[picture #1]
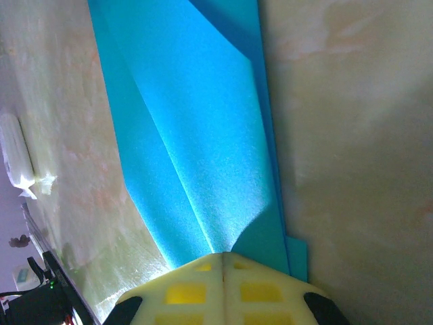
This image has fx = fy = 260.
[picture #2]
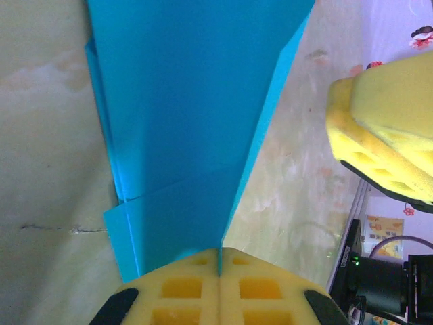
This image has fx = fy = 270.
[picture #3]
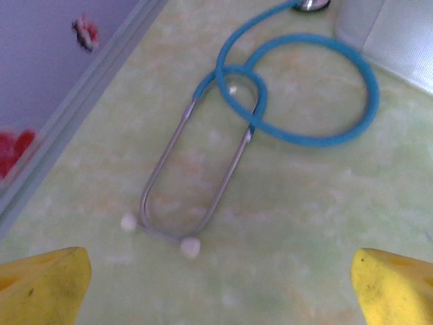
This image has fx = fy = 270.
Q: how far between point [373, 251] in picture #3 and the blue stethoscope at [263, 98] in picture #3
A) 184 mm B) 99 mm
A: A
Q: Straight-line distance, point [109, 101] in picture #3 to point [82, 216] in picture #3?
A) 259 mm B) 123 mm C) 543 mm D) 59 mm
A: B
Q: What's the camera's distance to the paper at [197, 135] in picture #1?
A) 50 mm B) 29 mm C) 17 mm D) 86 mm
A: D
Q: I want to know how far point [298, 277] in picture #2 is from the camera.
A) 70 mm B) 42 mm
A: A
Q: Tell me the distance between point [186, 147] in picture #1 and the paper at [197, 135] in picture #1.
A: 8 mm
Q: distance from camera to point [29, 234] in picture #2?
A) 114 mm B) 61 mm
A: B
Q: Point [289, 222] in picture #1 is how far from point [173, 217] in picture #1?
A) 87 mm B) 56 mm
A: B
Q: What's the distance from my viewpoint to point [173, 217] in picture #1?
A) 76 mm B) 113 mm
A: B
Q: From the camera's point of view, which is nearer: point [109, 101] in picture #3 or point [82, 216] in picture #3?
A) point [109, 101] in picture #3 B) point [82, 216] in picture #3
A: B
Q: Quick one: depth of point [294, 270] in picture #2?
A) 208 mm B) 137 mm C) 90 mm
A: A
